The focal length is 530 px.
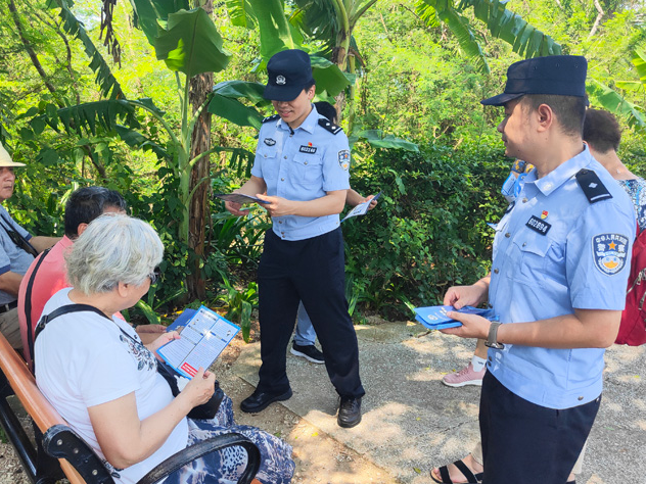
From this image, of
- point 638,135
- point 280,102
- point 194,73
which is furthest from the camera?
point 638,135

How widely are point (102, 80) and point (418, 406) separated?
388cm

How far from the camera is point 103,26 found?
5105 millimetres

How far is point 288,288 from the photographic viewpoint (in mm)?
3468

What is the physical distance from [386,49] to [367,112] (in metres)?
4.08

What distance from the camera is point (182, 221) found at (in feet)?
16.0

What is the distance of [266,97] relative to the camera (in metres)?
3.03

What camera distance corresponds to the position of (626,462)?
11.1 ft

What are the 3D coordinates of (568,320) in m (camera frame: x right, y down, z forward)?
(0.75, 0.24, 1.70)

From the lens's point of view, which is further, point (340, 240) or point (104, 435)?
point (340, 240)

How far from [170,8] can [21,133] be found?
1722 mm

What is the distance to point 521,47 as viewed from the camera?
5.02 metres

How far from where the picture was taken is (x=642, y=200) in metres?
3.04

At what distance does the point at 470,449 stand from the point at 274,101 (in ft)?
7.85

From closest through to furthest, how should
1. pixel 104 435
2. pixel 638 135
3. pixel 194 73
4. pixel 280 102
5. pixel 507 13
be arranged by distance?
pixel 104 435 → pixel 280 102 → pixel 194 73 → pixel 507 13 → pixel 638 135

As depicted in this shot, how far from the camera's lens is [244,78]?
512 inches

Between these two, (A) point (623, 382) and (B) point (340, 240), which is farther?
(A) point (623, 382)

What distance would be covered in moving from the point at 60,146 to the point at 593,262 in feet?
15.4

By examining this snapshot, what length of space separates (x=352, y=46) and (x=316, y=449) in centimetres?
495

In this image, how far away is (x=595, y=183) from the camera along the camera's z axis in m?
1.70

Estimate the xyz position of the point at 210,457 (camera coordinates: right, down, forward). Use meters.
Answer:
(-0.44, 0.83, 2.05)

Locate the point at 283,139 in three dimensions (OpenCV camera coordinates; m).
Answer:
(-0.25, -0.64, 3.29)

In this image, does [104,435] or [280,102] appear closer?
[104,435]
